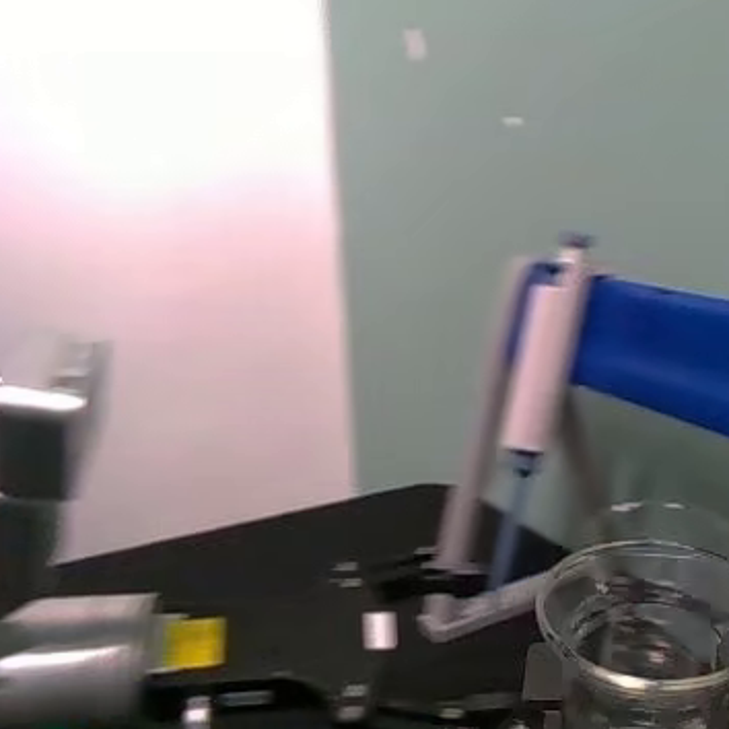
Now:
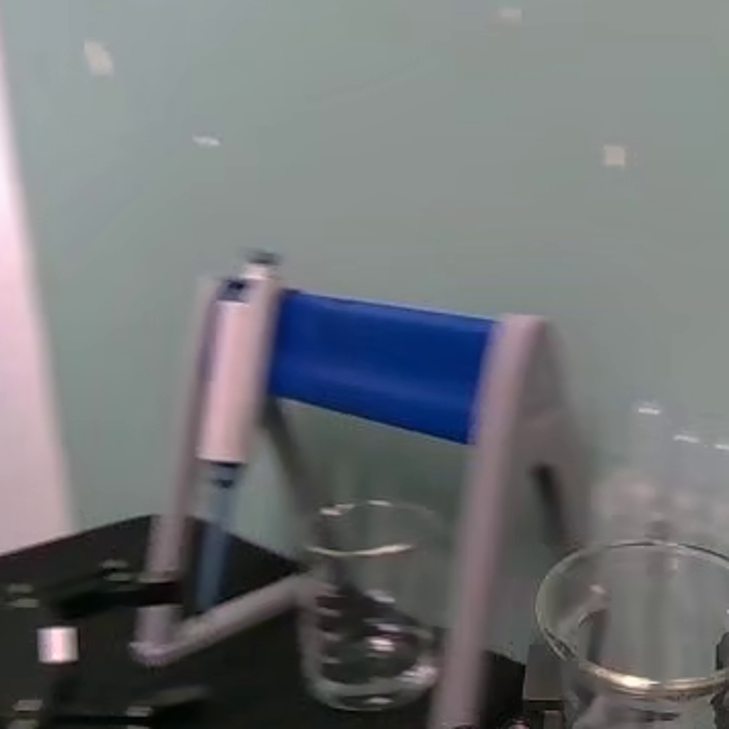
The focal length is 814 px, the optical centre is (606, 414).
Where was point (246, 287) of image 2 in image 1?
[560, 271]
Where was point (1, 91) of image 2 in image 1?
[329, 81]
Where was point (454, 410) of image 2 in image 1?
out of view
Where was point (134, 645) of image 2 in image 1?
[421, 618]
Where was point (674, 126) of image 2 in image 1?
out of view
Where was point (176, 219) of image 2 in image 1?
[475, 200]
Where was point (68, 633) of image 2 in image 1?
[389, 618]
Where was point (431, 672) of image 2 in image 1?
hidden
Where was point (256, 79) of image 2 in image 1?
[569, 57]
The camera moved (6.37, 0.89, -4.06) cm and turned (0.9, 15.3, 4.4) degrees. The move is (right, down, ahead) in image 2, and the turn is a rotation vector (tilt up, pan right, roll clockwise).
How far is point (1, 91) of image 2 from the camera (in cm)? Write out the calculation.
In image 1: (329, 81)
Lens distortion: too large to triangulate
Depth: about 89.3 cm
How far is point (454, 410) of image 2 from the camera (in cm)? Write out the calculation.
In image 1: out of view, so can't triangulate
Depth: about 44.2 cm
